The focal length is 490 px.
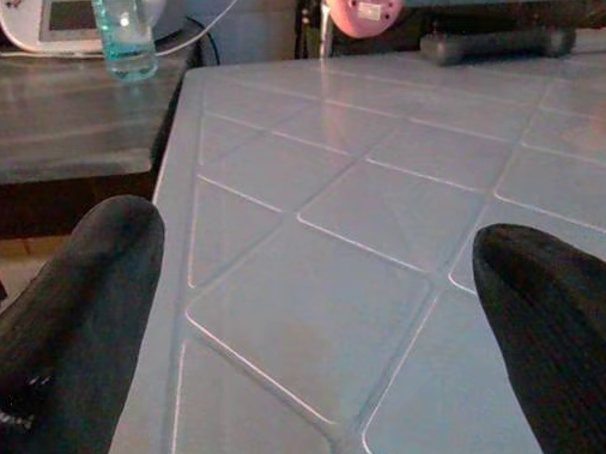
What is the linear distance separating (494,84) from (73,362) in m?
0.585

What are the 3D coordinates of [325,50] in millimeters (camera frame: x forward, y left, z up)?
(696, -31, 258)

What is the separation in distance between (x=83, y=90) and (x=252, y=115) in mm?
250

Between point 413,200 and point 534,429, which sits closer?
point 534,429

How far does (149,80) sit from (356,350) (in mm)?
517

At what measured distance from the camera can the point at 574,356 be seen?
0.230ft

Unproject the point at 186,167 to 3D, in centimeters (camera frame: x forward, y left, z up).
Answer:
(39.2, 9.7, 5.0)

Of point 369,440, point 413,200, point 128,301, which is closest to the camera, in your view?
point 128,301

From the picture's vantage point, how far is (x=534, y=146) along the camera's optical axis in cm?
40.2

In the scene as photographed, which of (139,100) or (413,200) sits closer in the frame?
(413,200)

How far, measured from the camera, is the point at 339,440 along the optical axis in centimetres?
18.1

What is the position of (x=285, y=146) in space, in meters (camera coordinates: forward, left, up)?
(0.421, 0.016, 0.071)

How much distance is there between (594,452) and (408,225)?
0.785 ft

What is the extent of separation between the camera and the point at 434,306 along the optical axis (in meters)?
0.241

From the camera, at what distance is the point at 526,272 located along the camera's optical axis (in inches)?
3.28

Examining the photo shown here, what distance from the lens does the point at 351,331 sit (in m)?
0.228

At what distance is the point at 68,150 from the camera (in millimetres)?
429

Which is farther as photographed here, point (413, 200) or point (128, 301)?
point (413, 200)

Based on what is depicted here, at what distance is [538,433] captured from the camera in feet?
0.266

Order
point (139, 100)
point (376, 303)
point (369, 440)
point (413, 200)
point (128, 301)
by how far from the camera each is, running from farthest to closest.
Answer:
point (139, 100), point (413, 200), point (376, 303), point (369, 440), point (128, 301)

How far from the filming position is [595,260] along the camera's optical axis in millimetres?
81

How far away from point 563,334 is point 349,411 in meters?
0.133

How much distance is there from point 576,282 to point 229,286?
20.1 cm
